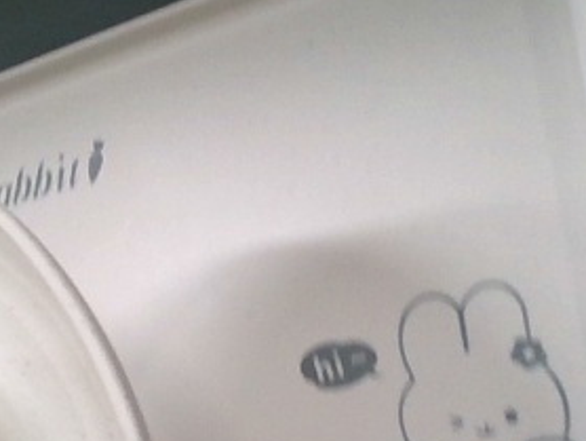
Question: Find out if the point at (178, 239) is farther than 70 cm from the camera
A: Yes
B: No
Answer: B

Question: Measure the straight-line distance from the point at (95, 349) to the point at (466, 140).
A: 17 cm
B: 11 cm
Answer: A

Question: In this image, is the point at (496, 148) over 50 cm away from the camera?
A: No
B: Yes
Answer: A

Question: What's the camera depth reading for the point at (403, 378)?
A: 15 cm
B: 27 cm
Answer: B

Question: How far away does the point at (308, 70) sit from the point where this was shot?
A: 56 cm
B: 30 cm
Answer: B

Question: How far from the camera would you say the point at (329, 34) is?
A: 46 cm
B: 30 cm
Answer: B

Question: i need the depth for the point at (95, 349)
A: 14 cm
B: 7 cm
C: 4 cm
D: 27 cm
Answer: A

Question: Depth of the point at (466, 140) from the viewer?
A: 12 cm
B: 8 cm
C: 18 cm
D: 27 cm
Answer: D

